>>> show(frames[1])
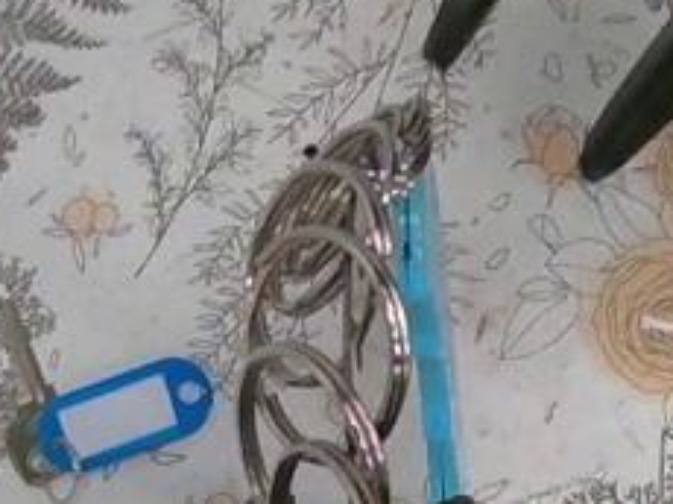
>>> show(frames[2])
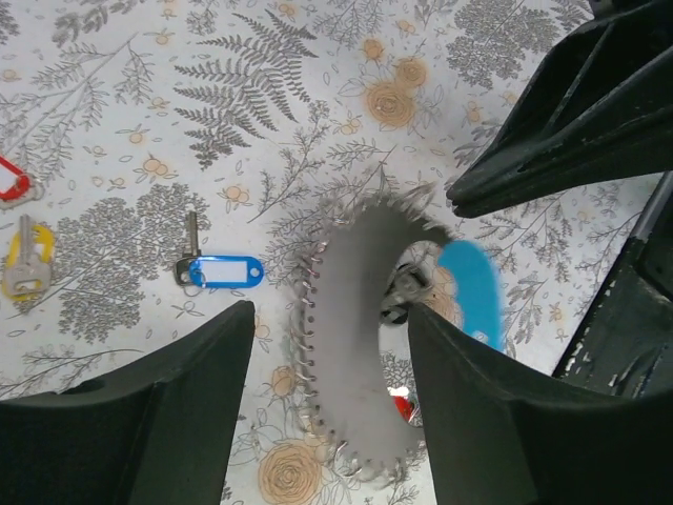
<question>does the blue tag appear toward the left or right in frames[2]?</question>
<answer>left</answer>
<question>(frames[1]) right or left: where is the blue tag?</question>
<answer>left</answer>
